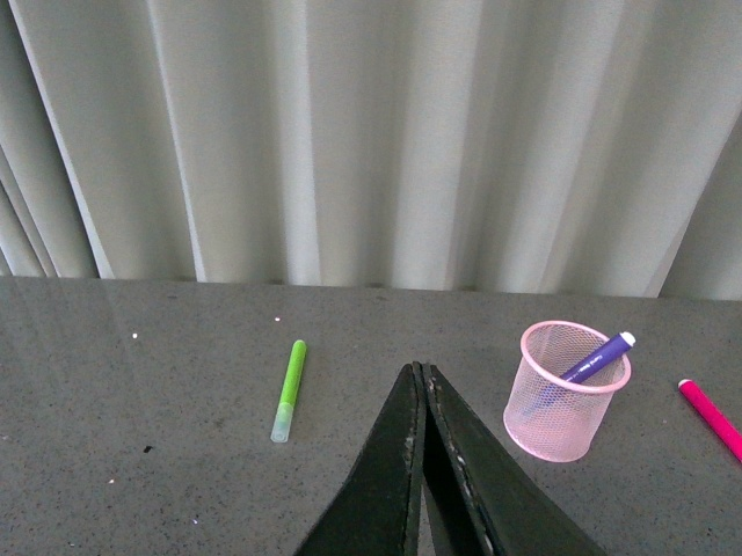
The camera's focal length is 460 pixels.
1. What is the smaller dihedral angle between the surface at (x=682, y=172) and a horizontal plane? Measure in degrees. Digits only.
86
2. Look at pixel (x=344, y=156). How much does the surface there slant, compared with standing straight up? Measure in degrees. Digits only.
4
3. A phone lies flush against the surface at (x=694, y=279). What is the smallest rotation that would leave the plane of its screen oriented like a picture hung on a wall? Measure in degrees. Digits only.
1
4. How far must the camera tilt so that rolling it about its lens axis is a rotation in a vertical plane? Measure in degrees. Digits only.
30
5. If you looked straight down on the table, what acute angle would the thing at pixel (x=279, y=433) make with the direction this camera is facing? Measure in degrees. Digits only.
1
